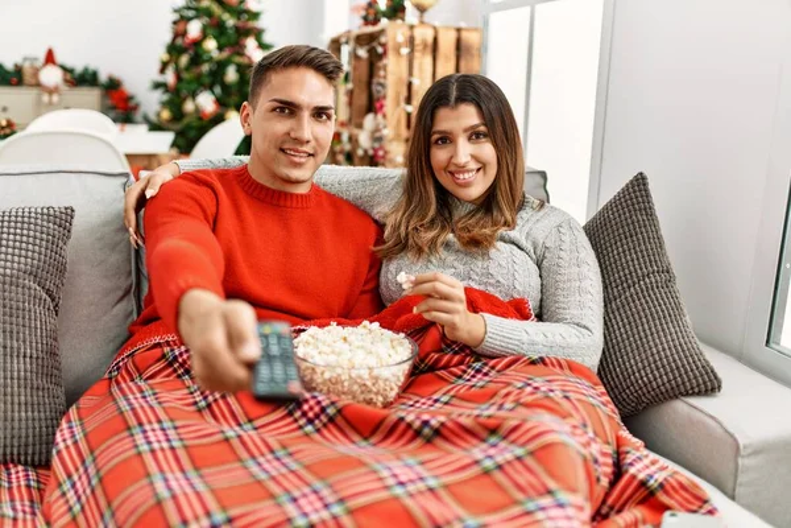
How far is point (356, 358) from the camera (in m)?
1.18
